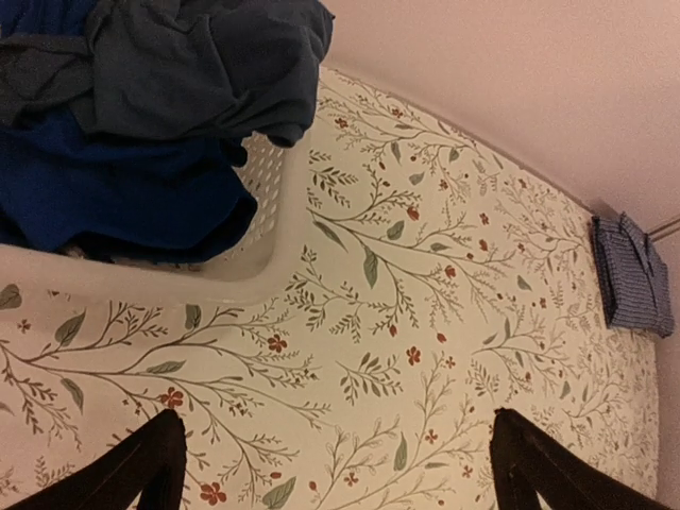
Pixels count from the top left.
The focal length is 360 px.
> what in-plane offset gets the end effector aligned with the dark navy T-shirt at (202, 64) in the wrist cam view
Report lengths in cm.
Left by 8.6cm and up by 10.8cm.
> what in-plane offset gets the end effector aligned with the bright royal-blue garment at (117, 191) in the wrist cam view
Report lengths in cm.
Left by 14.2cm and up by 3.4cm.
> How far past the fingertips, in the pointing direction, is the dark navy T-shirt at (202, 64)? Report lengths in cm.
16.5cm.
